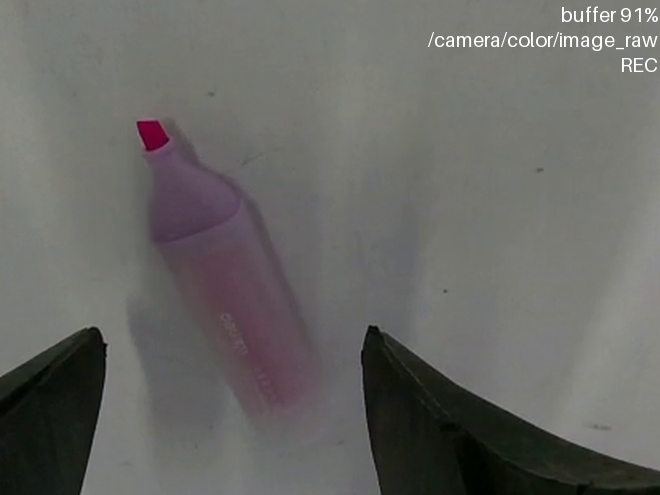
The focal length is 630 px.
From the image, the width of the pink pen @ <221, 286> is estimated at 2.6 cm.
